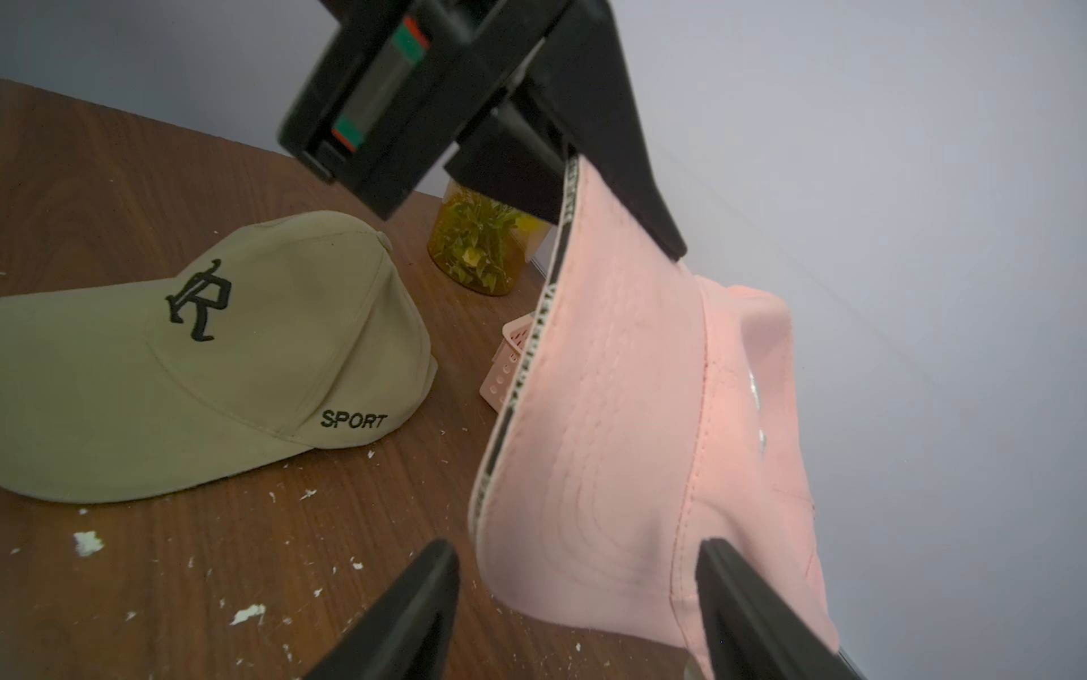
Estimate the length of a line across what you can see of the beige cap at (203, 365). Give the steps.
Physical size: about 13.7 cm
Edges: (180, 272), (231, 475)
Size in the image = sqrt((231 - 180)^2 + (475 - 272)^2) = 209 px
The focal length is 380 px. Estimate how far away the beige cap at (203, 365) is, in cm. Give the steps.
Distance = focal length * physical size / size in the image = 380 * 13.7 / 209 = 24.9 cm
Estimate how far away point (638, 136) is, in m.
0.102
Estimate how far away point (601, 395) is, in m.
0.098
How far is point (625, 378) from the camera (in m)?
0.106
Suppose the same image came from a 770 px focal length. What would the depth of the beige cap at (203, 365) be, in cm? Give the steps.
Distance = focal length * physical size / size in the image = 770 * 13.7 / 209 = 50.5 cm
